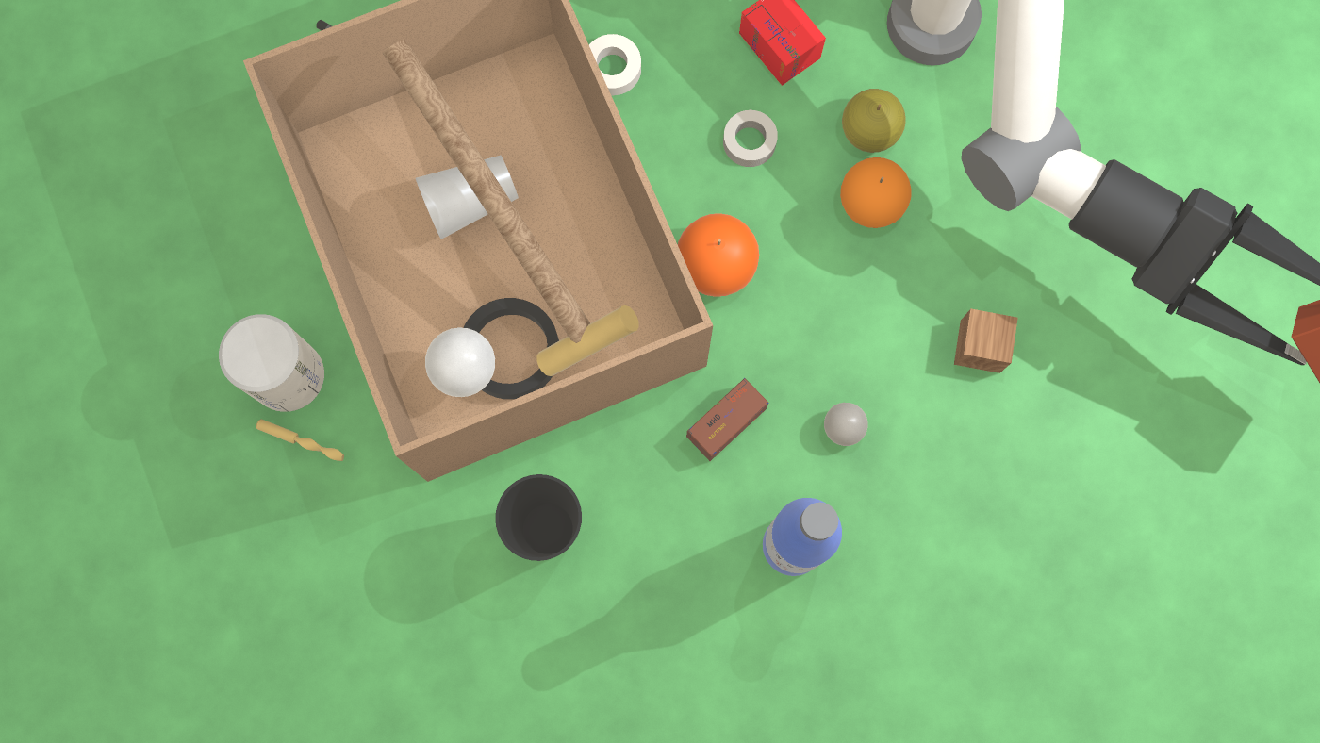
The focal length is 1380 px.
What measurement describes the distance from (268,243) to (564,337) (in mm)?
321

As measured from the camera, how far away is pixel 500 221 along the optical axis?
50.81 inches

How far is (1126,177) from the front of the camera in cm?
121.2

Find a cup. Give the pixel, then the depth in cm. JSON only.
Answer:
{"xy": [457, 196], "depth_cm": 136.2}

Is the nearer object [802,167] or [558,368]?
[558,368]

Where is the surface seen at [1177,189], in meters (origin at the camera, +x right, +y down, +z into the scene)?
(0.535, -0.188, 1.431)

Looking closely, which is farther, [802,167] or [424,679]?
[802,167]

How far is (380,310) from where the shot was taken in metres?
1.400

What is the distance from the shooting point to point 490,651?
4.370ft

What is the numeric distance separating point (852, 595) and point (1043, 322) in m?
0.339

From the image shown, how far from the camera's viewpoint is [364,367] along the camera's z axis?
1217 mm

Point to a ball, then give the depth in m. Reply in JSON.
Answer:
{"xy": [846, 423], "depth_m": 1.336}

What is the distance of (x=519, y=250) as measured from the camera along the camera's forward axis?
129.6 cm

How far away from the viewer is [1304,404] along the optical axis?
4.539ft

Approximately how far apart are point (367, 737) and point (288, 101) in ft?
2.049

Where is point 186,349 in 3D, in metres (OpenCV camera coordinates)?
(-0.478, -0.022, 1.394)

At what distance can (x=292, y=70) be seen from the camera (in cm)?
131.6

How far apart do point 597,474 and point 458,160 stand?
0.334 m
